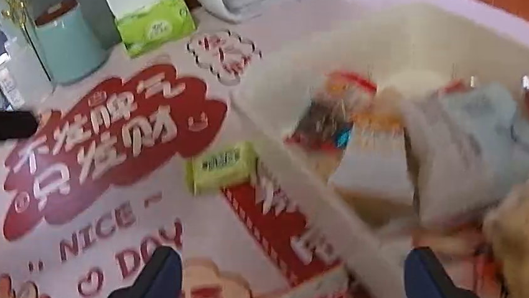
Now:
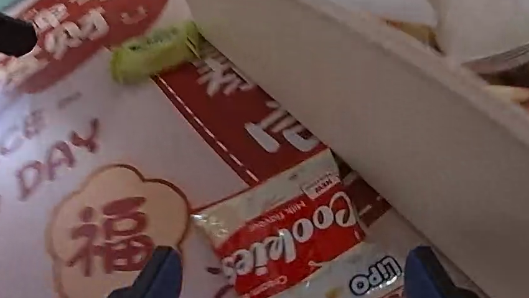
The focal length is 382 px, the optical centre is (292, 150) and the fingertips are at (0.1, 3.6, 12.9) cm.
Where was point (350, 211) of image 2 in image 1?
out of view
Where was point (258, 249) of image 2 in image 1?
out of view
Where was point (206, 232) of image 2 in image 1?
out of view
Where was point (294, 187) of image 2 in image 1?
[319, 292]
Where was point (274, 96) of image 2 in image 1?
[309, 219]
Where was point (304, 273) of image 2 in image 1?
out of view
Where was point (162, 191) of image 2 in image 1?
[233, 285]
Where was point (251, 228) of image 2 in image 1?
out of view
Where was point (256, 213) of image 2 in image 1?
out of view
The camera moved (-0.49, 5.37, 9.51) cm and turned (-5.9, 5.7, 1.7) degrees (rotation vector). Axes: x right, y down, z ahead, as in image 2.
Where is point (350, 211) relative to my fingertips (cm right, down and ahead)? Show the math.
In image 1: out of view, so can't triangulate
Depth: about 14.2 cm
Right of the camera = (x - centre x) * depth / focal length = (350 - 292) * 14.2 / 382 = 2.2 cm
Down from the camera = (y - centre y) * depth / focal length = (211 - 150) * 14.2 / 382 = 2.3 cm
Offset = (right, down, depth) - fingertips = (2.2, 2.3, 14.2) - (0.1, 3.6, 12.9) = (2.1, -1.3, 1.3) cm
Would the fingertips close on that exact spot? no
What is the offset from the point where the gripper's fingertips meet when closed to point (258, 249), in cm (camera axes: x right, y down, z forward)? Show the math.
In image 1: out of view, so can't triangulate
Depth: about 13.8 cm
Right of the camera = (x - centre x) * depth / focal length = (258 - 292) * 13.8 / 382 = -1.2 cm
Down from the camera = (y - centre y) * depth / focal length = (249 - 150) * 13.8 / 382 = 3.6 cm
Offset = (right, down, depth) - fingertips = (-1.2, 3.6, 13.8) - (0.1, 3.6, 12.9) = (-1.3, 0.0, 0.9) cm
Would the fingertips close on that exact spot? maybe
